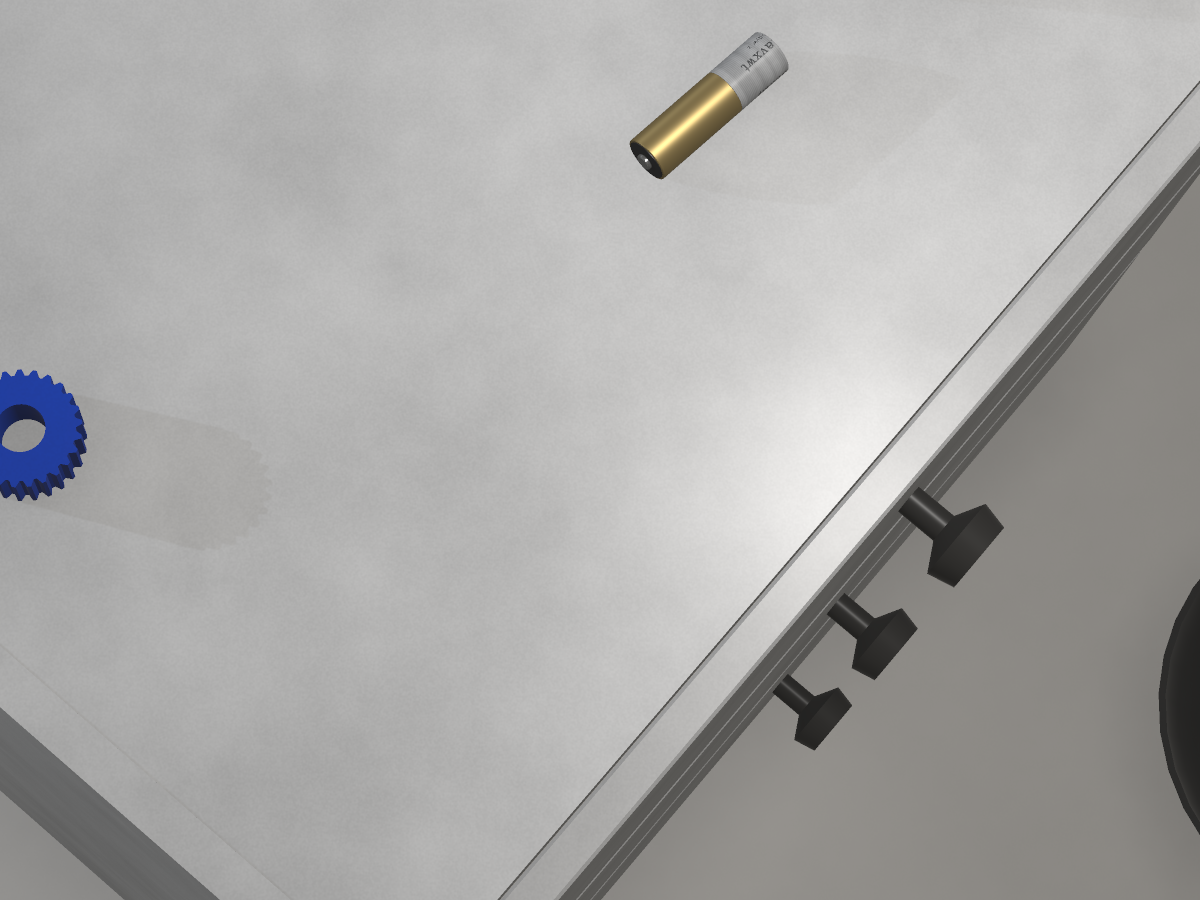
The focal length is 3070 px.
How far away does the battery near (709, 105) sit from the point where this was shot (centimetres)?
86.9 centimetres
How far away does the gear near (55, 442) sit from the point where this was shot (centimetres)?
82.9 centimetres
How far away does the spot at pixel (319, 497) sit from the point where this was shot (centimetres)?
84.6 centimetres
